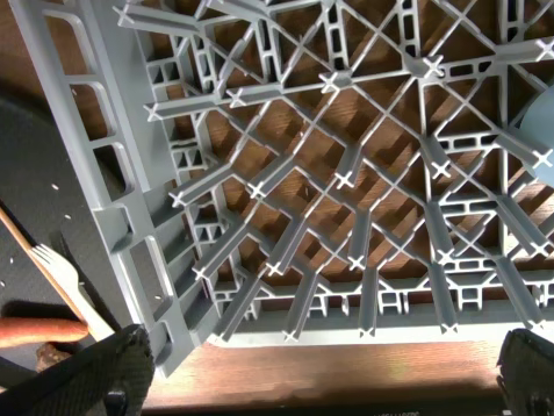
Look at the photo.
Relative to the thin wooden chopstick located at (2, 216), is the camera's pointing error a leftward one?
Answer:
no
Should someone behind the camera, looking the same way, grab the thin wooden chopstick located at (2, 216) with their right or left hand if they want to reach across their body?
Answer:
right
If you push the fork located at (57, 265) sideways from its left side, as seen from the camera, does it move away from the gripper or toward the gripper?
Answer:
toward the gripper
